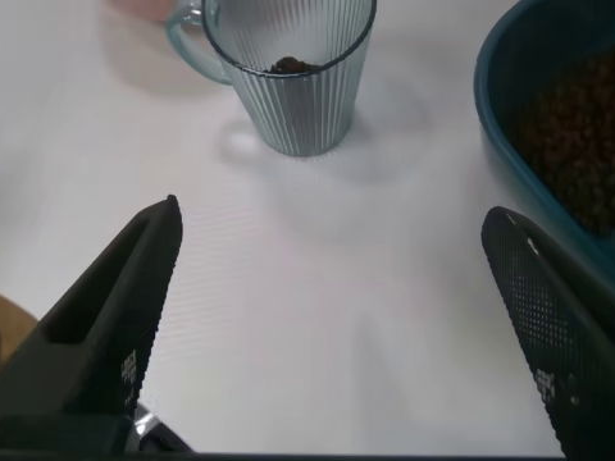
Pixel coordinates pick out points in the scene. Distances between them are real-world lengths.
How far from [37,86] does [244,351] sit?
0.260 meters

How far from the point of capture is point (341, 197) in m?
0.286

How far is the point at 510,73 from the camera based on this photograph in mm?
250

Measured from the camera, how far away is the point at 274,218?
284 mm

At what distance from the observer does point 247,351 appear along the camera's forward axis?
0.866 feet

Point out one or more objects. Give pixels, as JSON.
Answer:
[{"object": "cup", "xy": [291, 71]}, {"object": "basin", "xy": [496, 109]}]

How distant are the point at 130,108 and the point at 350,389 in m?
0.255

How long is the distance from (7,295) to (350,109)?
263 mm

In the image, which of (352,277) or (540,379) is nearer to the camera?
(540,379)

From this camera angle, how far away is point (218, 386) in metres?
0.260

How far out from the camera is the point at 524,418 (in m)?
0.249

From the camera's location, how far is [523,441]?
246 mm

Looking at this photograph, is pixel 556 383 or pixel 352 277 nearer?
pixel 556 383

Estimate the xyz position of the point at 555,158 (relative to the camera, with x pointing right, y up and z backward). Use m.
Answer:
(0.159, 0.046, -0.269)

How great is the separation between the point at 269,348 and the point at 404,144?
0.549ft

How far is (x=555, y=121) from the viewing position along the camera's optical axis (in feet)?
0.903

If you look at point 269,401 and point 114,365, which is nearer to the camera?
point 114,365

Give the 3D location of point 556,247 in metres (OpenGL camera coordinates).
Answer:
(0.059, -0.004, -0.099)
